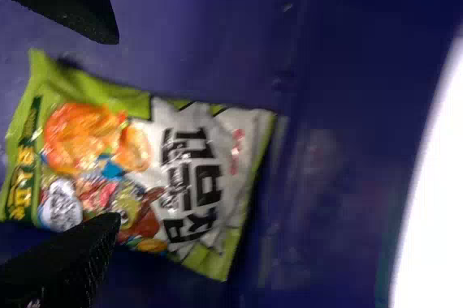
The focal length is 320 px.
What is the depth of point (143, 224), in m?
0.282
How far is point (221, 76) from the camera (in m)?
0.337
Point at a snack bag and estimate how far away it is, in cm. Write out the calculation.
Position in the image: (189, 186)
Edges: (6, 135), (250, 198)
Size in pixels = √((250 − 6)² + (198 − 135)²) = 252 px
True size ≈ 23.7 cm
Depth = focal length × true size / size in pixels = 320 × 23.7 / 252 = 30.1 cm
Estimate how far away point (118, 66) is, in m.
0.330
